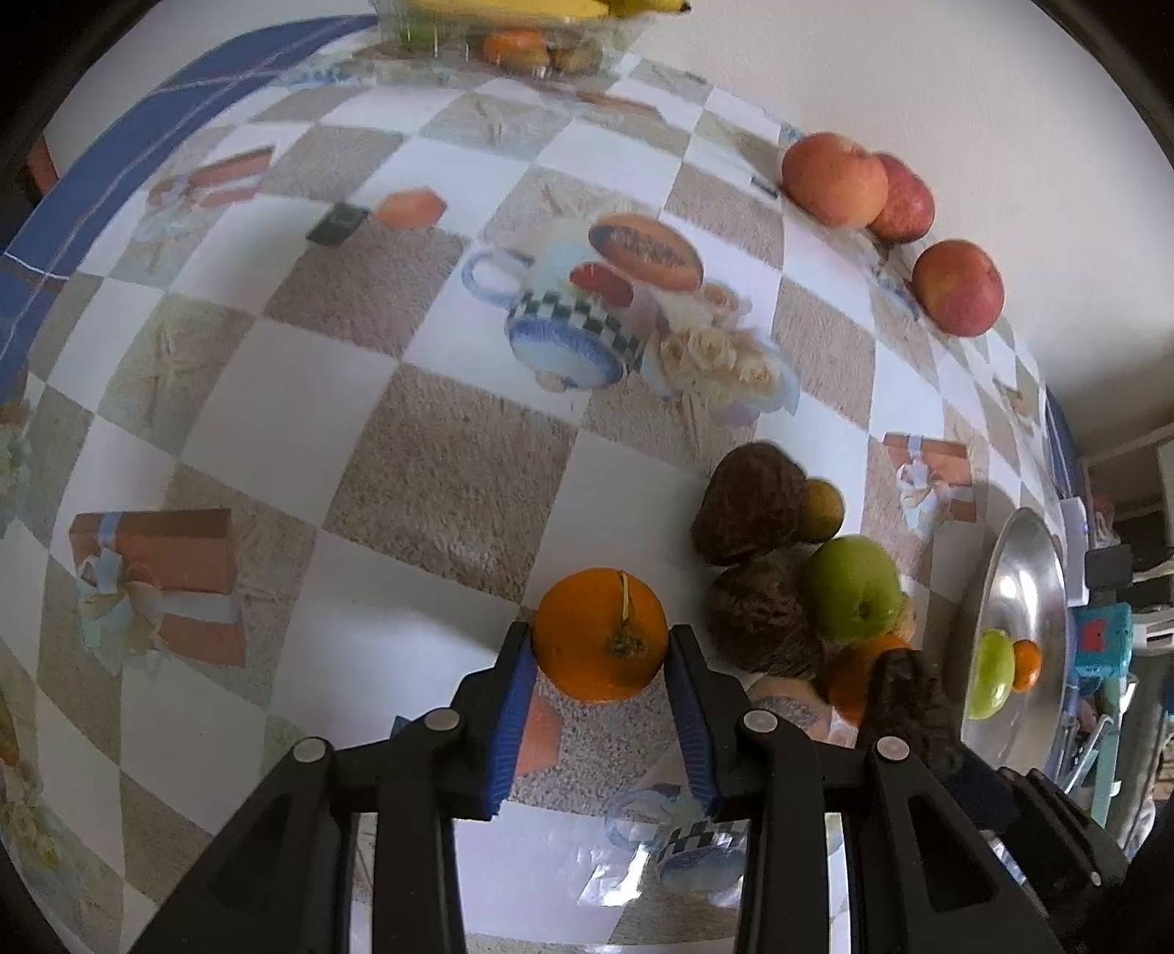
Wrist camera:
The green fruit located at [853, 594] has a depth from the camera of 12.6 centimeters.
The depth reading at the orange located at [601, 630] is 10.4 centimeters.
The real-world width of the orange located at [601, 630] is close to 3.4 centimeters.
